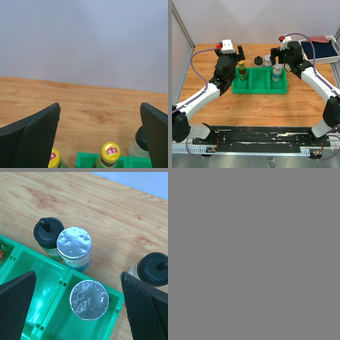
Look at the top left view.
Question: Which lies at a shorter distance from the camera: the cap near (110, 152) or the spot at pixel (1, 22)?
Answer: cap near (110, 152)

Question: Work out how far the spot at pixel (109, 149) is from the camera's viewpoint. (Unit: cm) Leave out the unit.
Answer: 25.1

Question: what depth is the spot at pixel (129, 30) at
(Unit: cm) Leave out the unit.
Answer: 45.6

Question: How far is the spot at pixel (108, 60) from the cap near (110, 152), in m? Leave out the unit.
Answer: 0.358

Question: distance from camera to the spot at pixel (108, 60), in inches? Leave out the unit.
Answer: 21.3

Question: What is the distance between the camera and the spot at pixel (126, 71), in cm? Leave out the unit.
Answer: 56.5

